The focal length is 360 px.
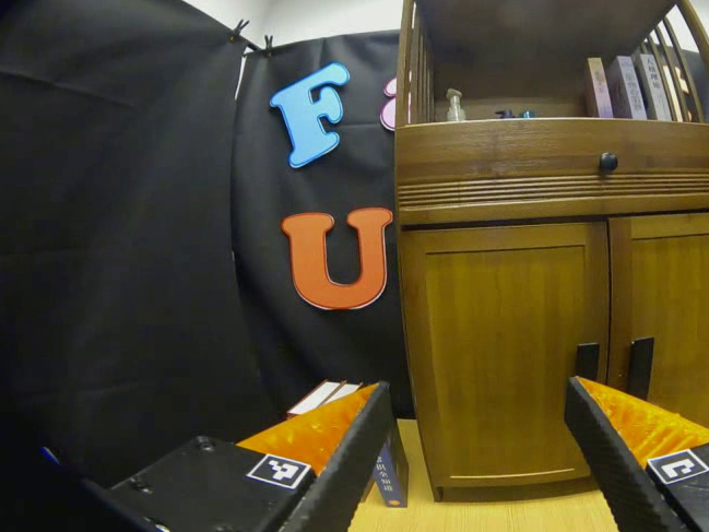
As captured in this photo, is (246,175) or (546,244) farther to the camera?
(246,175)

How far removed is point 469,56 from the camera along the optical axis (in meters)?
0.67

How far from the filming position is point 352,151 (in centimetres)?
88.9

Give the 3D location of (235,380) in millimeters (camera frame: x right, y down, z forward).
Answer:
(-360, 357, 905)

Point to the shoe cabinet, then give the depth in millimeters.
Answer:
(575, 271), 359 millimeters

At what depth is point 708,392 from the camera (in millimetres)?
295

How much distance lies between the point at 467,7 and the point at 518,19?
119 millimetres

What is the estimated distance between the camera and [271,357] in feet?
3.38

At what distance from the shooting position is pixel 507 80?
0.67m

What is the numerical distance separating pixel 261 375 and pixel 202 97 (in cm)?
91.6

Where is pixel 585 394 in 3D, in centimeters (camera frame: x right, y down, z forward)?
(8.7, 6.4, 11.1)

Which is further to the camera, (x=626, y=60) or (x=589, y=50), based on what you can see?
(x=589, y=50)

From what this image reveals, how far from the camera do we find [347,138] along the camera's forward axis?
0.89 meters

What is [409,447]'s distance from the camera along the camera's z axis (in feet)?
2.33

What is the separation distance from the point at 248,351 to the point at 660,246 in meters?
1.00

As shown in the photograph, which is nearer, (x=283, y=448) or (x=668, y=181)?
(x=283, y=448)

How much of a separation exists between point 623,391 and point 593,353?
0.10 meters

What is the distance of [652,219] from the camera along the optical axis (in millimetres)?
312
